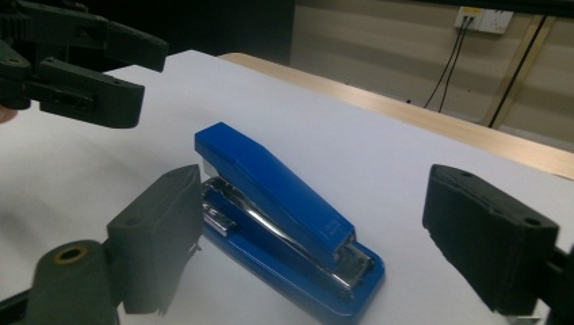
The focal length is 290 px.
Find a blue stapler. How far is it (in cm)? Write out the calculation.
Location: (275, 226)
Opposite edges: (205, 166), (366, 307)
Size in pixels = √((366 − 205)² + (307 − 166)²) = 214 px
Actual size ≈ 12.7 cm
Depth = focal length × actual size / size in pixels = 290 × 12.7 / 214 = 17.2 cm
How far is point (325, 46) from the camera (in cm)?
148.3
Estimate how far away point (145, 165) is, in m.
0.251
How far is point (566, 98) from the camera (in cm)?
104.7
